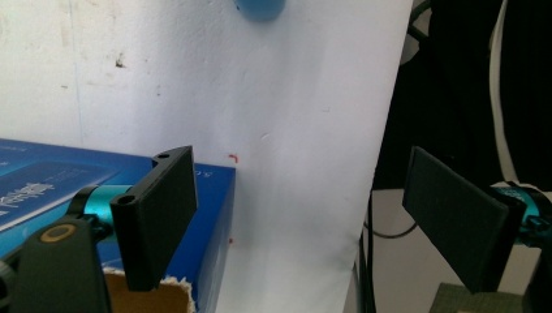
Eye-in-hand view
[request] Which is the more distant of the surface at 199,161 and the surface at 491,108?
[reply] surface at 491,108
[request] Would you say the surface at 51,291 or the surface at 80,149 is farther from the camera?
[reply] surface at 80,149
[request] Report the depth value at the surface at 16,134. (in inches)
[reply] 10.8
